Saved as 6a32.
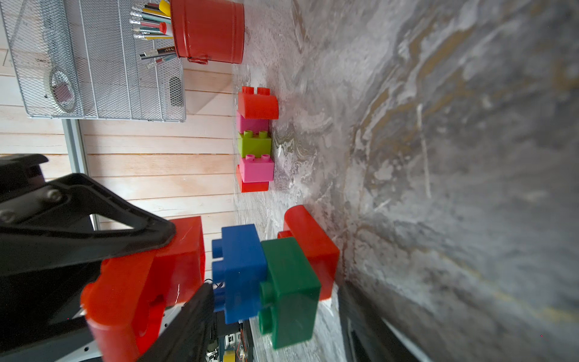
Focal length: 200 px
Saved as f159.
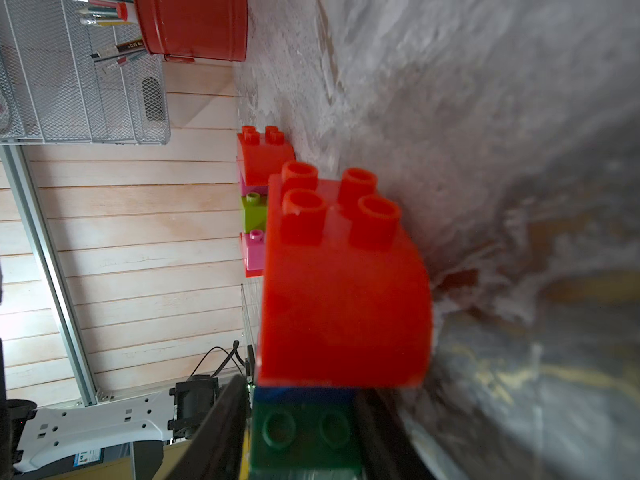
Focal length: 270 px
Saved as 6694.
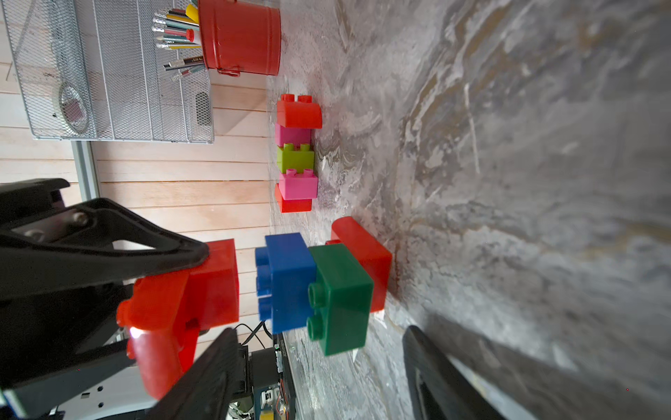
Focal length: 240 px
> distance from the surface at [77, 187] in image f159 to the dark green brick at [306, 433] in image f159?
69.6 cm
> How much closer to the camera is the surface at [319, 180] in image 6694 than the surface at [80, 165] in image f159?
29.2 cm
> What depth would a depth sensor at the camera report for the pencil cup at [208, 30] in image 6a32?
34.1 cm
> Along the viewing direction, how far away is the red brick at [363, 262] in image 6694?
10.6 cm
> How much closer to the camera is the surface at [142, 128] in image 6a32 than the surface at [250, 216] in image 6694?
10.7 cm
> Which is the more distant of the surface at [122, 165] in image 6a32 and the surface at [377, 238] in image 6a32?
the surface at [122, 165] in image 6a32
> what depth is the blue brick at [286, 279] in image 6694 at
9.6 cm
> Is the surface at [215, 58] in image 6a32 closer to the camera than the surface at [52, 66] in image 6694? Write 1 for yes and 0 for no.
1
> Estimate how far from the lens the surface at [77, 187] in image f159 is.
52.4 cm
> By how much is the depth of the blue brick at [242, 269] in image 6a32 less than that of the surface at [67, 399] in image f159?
59.0 cm
